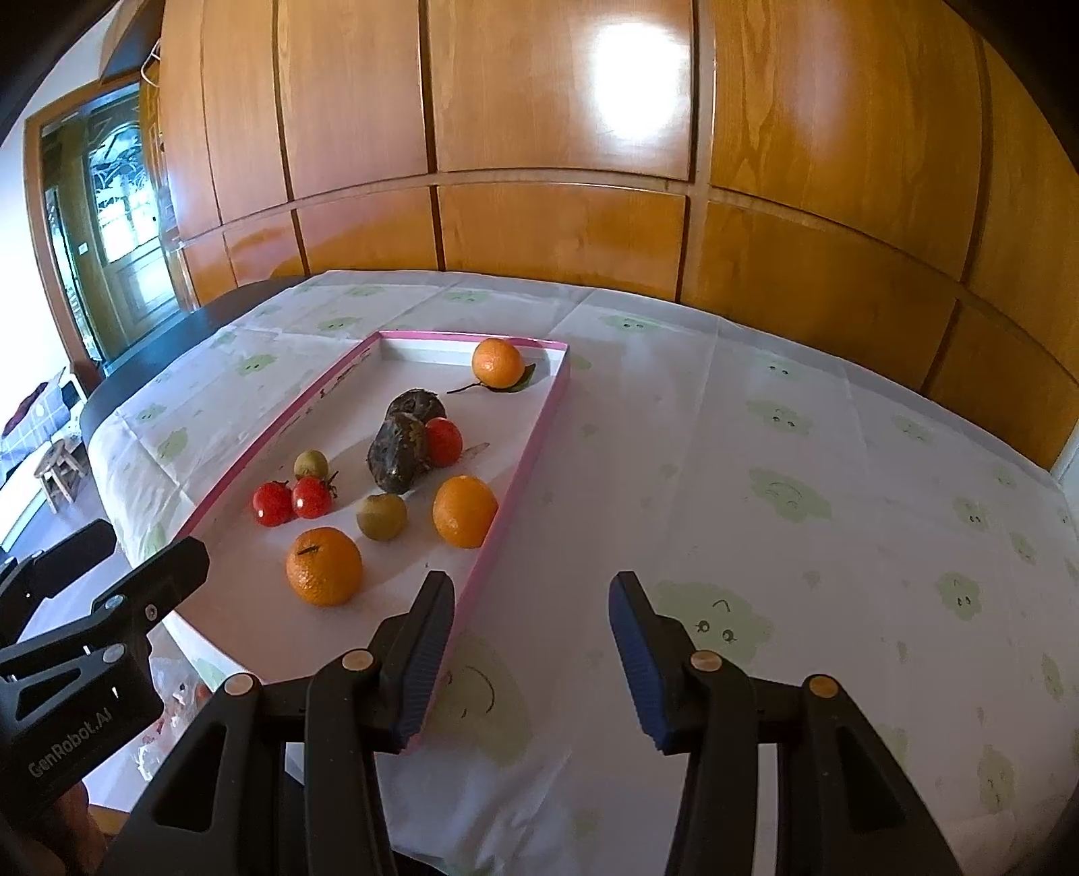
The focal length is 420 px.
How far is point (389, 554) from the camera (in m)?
0.21
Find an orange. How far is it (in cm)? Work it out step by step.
Location: (466, 506)
Endpoints: (448, 543), (477, 478)
Apparent size = sqrt((477 - 448)^2 + (543 - 478)^2) = 71 px
Actual size: about 3.5 cm
Depth = focal length * actual size / apparent size = 420 * 3.5 / 71 = 20.7 cm
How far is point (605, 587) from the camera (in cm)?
20.2
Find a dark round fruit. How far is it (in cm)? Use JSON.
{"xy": [432, 409], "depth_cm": 26.6}
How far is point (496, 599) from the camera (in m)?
0.20
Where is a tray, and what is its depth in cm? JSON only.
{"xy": [245, 622], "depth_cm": 17.8}
